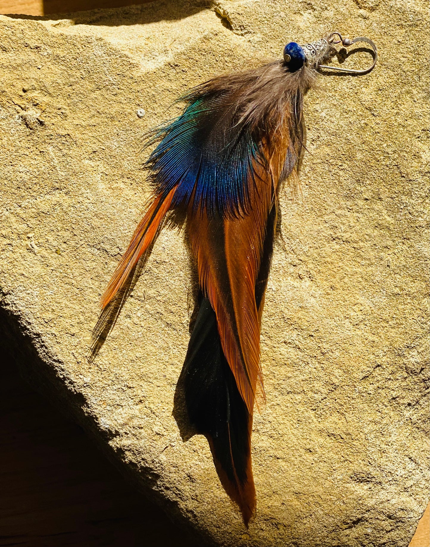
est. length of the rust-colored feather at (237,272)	8.4 cm
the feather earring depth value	25.0 cm
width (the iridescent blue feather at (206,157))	3.5 cm
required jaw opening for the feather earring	4.2 cm
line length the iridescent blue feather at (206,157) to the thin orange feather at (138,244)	3.5 cm
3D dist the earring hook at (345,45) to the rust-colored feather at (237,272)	8.5 cm
